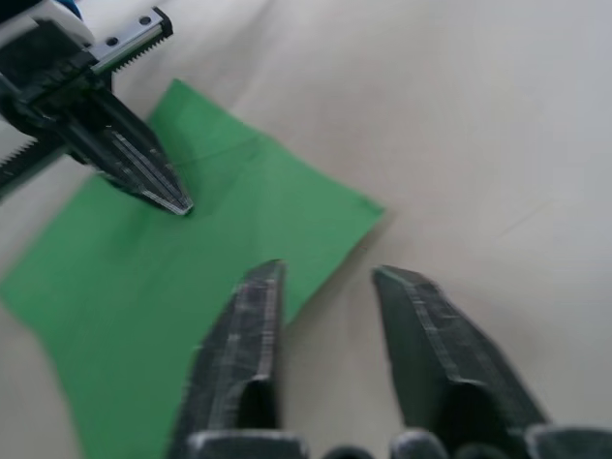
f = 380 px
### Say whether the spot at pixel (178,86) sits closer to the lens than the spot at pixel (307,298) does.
no

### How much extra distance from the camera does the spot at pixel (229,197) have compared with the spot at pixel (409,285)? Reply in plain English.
Depth-wise, the spot at pixel (229,197) exceeds the spot at pixel (409,285) by 95 millimeters.

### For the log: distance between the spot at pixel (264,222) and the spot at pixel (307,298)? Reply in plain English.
Straight-line distance, the spot at pixel (264,222) to the spot at pixel (307,298): 43 millimeters.

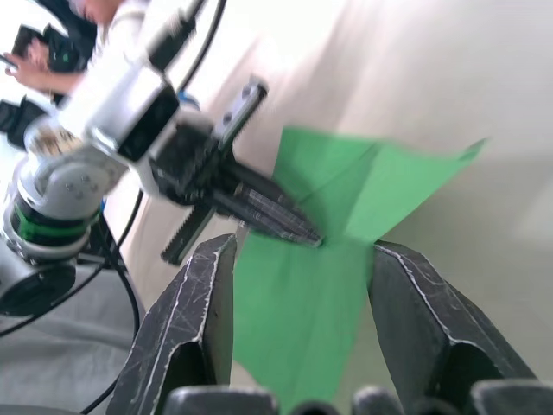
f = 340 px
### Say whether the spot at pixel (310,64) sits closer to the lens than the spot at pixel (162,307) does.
no

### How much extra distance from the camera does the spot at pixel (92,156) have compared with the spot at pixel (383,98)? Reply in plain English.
Depth-wise, the spot at pixel (92,156) exceeds the spot at pixel (383,98) by 40 millimeters.

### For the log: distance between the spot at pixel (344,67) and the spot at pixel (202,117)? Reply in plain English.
Straight-line distance, the spot at pixel (344,67) to the spot at pixel (202,117): 92 millimeters.

